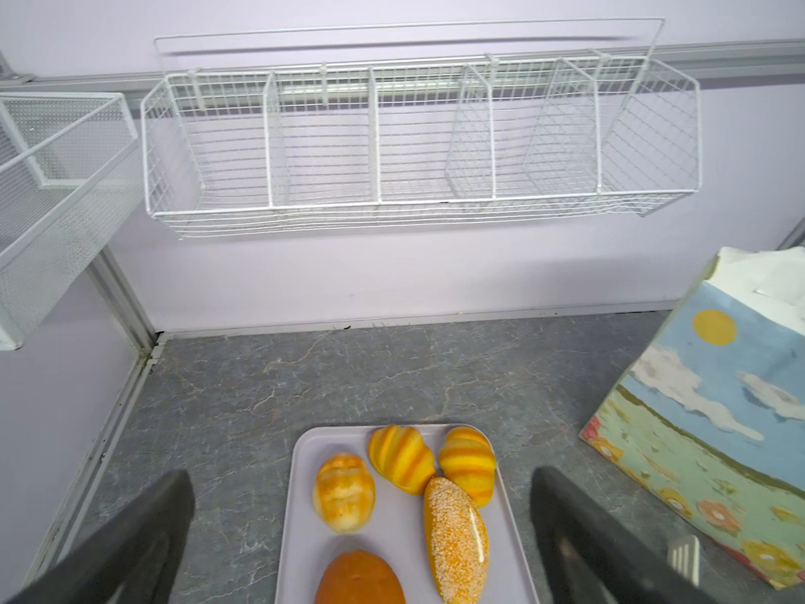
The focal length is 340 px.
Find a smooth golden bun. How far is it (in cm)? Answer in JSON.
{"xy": [359, 580], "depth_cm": 34.0}
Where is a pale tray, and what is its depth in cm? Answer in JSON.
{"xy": [393, 533], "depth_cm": 40.1}
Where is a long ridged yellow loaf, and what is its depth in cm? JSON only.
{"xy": [400, 456], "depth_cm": 42.0}
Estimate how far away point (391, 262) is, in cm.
59.9
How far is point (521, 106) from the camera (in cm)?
44.0
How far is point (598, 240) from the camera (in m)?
0.599
